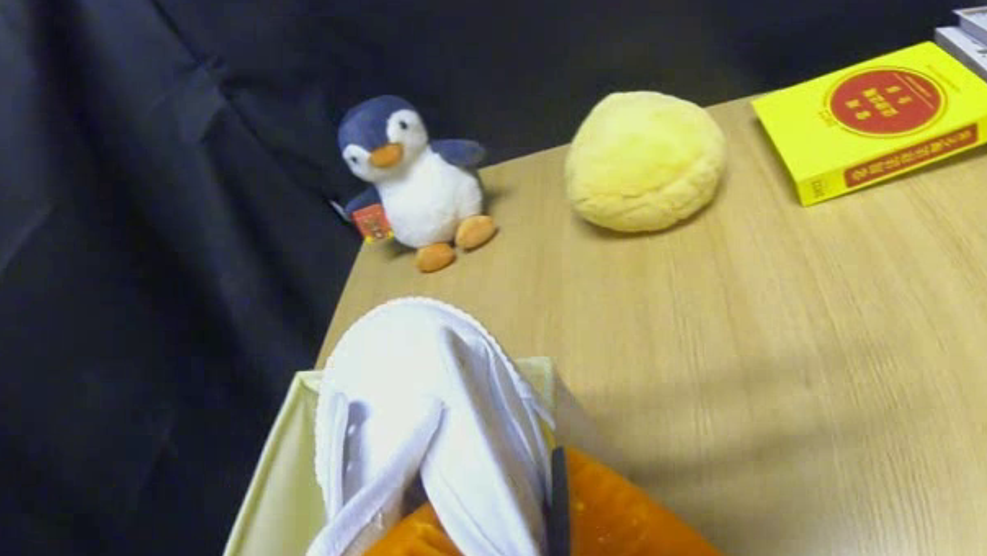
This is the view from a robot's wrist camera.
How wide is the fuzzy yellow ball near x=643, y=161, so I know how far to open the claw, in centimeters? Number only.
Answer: 15.7
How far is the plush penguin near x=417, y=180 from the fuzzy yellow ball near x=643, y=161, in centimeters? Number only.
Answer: 24.7
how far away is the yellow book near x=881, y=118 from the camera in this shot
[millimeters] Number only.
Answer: 452
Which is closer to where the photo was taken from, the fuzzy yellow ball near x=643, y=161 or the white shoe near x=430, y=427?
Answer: white shoe
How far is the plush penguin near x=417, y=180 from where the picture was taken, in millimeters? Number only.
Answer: 575
